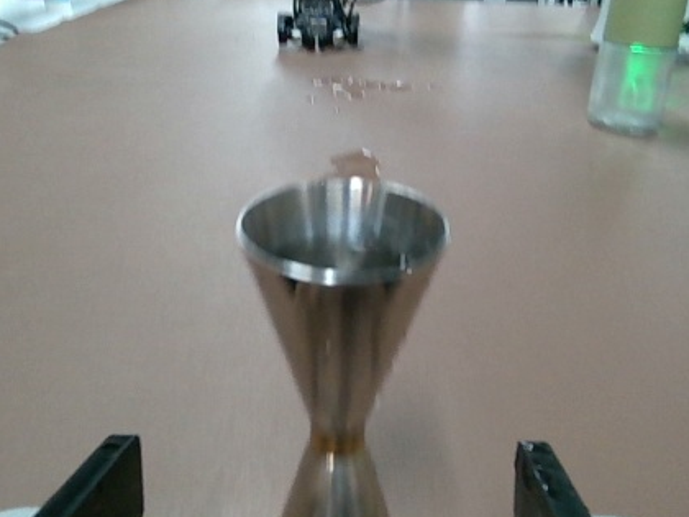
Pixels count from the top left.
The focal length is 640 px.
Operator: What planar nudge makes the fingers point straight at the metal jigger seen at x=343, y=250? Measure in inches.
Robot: Right 0 inches, up 2 inches
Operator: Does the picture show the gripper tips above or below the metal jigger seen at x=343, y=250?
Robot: Below
